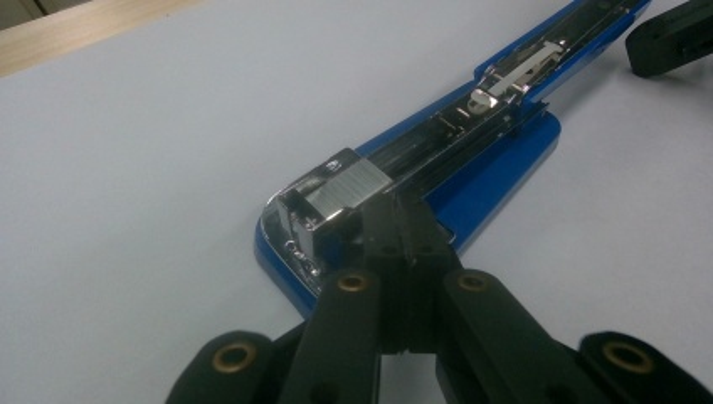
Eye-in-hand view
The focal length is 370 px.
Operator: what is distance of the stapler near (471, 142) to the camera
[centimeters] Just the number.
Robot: 12.8
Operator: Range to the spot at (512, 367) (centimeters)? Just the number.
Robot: 5.1
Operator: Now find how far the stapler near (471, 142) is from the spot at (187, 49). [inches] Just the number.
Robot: 6.5
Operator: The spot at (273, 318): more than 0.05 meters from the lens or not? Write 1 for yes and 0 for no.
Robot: 1
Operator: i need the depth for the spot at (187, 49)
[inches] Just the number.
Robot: 7.9
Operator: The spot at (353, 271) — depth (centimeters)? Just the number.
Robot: 7.3
